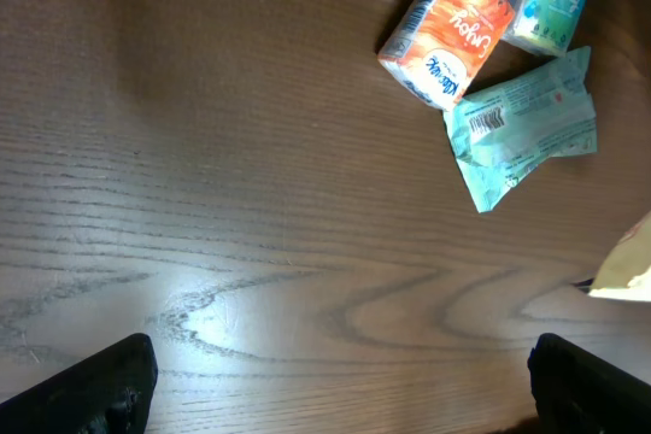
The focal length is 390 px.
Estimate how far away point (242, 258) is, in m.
0.248
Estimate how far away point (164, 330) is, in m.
0.244
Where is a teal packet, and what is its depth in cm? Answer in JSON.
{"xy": [522, 122], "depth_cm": 26.0}
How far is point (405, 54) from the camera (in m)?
0.215
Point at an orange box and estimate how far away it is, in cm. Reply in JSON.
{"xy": [445, 37], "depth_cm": 21.8}
